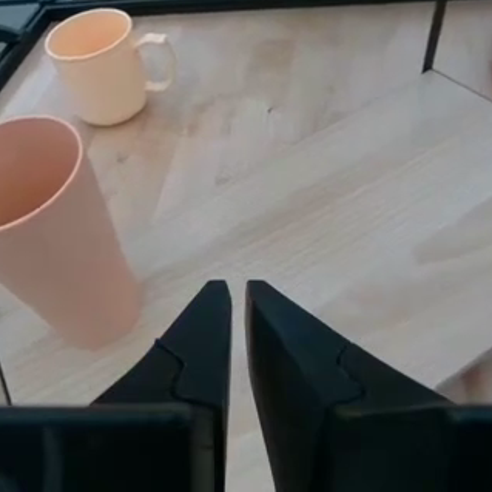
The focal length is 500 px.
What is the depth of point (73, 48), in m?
0.494
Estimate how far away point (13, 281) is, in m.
0.243
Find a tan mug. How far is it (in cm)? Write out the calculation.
Pixel: (104, 84)
Edges: (89, 11), (139, 110)
Size in pixels = sqrt((139 - 89)^2 + (110 - 11)^2) = 111 px
True size: about 10.8 cm
Depth = focal length * true size / size in pixels = 500 * 10.8 / 111 = 48.6 cm
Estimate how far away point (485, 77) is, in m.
0.462
